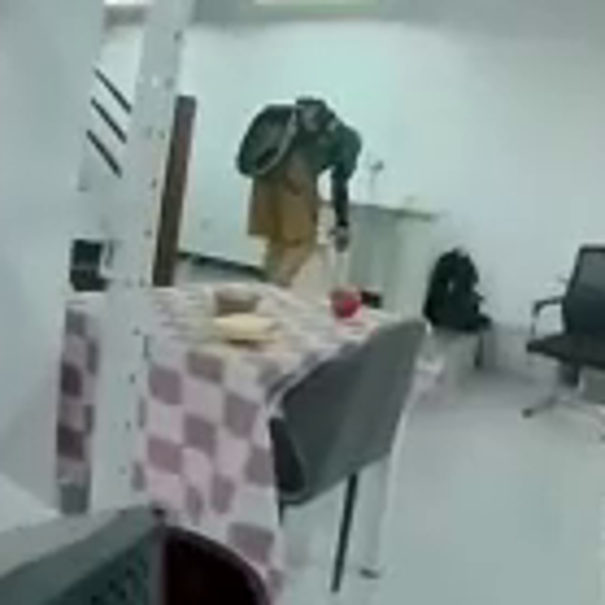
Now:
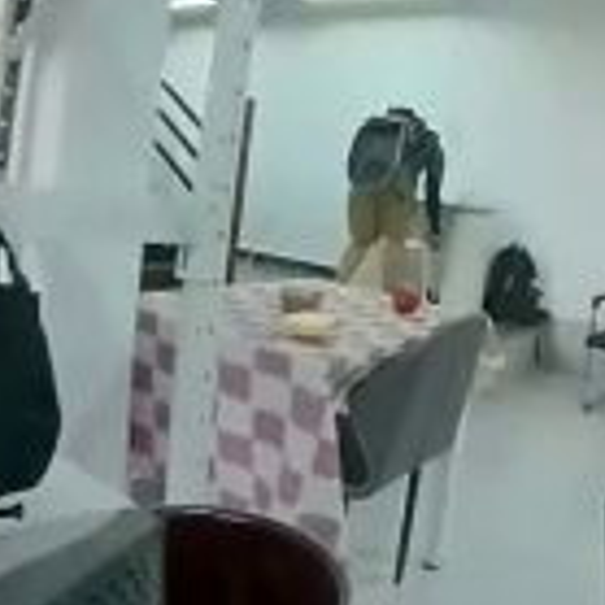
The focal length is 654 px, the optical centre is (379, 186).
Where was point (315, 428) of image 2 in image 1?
[248, 434]
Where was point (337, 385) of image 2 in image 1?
[271, 389]
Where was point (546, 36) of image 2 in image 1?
[491, 43]
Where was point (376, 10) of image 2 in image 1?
[321, 13]
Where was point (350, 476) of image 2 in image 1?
[285, 483]
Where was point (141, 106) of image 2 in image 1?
[73, 100]
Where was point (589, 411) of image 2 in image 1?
[529, 417]
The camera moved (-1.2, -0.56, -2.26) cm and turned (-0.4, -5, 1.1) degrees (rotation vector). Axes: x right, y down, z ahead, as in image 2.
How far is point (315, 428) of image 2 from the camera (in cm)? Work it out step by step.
Same point in image 1: (248, 434)
Lens distortion: too large to triangulate
Estimated depth ≈ 107.4 cm
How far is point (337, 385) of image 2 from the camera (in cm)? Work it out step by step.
Same point in image 1: (271, 389)
Lens distortion: small
Without the rotation = (271, 389) rotated by (0.4, 5, -1.1) degrees = (333, 383)
Disparity in x = 333 − 337 = -4 px, too small to triangulate
Estimated depth ≈ 113.2 cm
